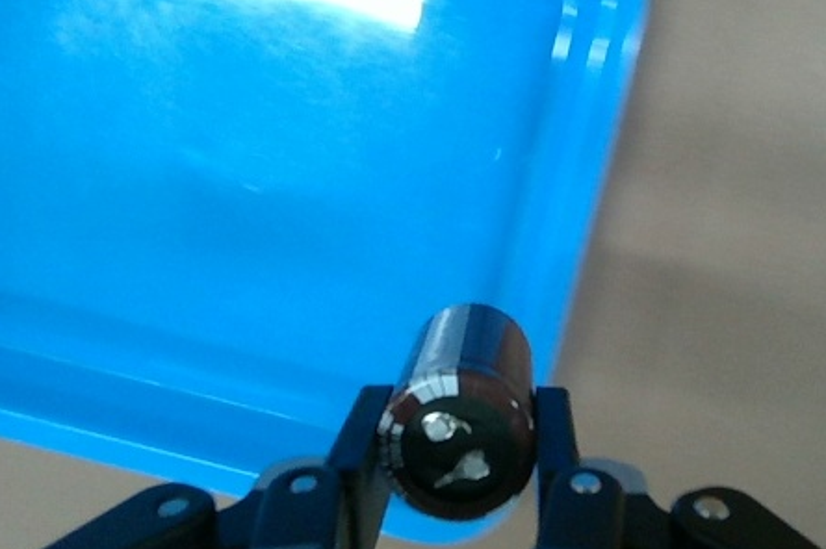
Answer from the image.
Please work out how wide the capacitor is. [cm]
2.7 cm
